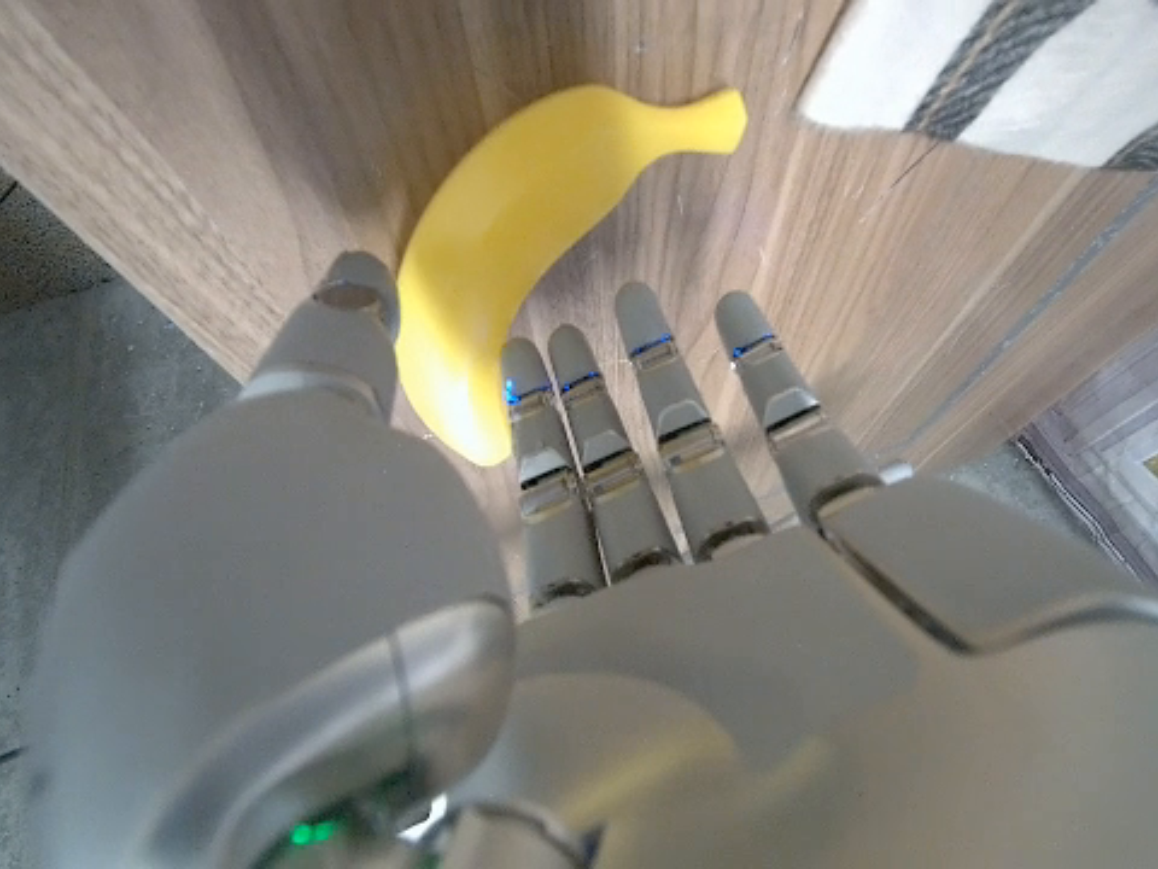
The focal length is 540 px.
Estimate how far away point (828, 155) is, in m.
0.201
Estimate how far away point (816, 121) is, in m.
0.180
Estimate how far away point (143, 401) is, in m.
0.962
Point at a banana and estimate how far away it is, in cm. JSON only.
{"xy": [546, 172], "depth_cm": 14.2}
